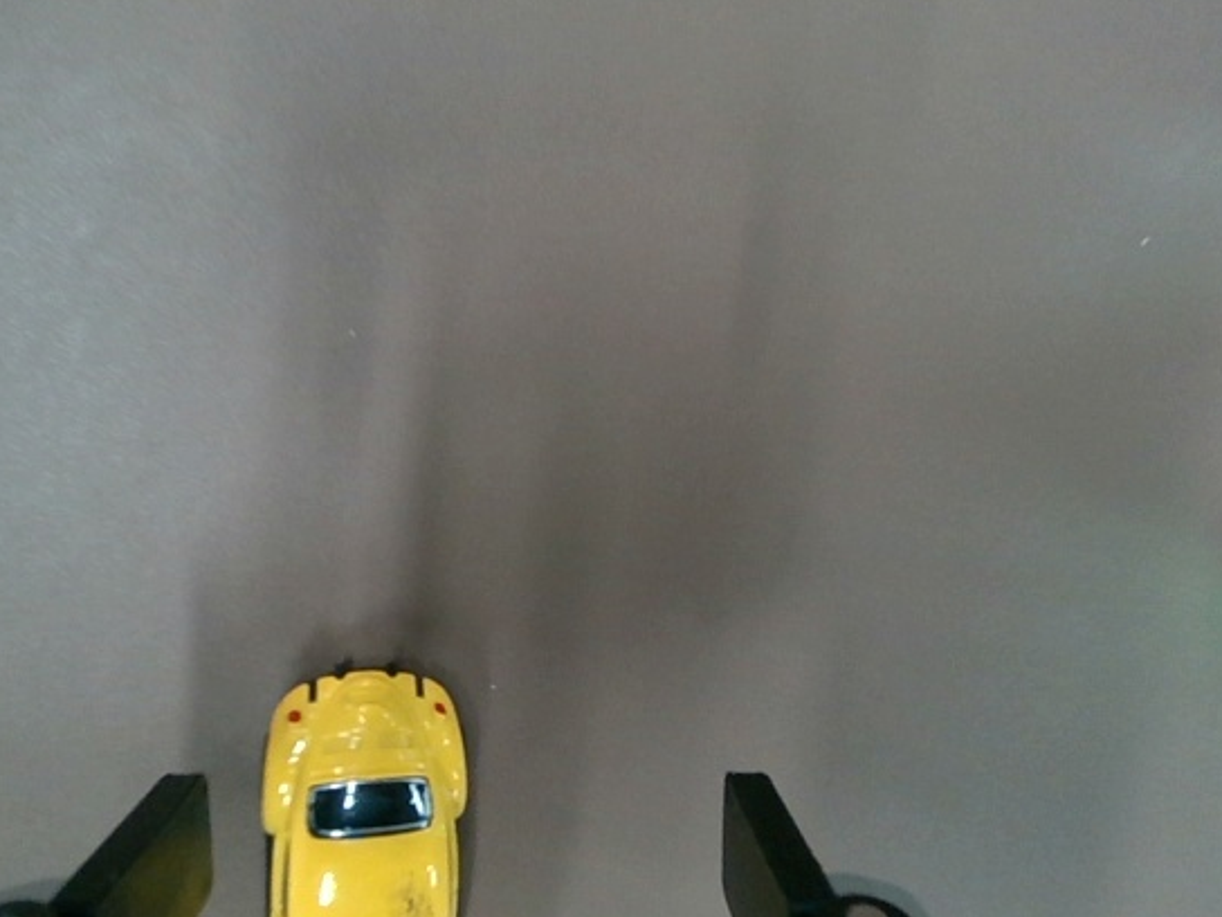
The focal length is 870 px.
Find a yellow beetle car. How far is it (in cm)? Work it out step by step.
Location: (365, 772)
Opposite edges: (266, 829), (454, 829)
Apparent size = 454 - 266 = 188 px
Real size ≈ 4.1 cm
Depth = focal length × real size / apparent size = 870 × 4.1 / 188 = 19.0 cm
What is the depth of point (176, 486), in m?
0.196
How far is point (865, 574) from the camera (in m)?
0.238
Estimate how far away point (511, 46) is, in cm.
19.8
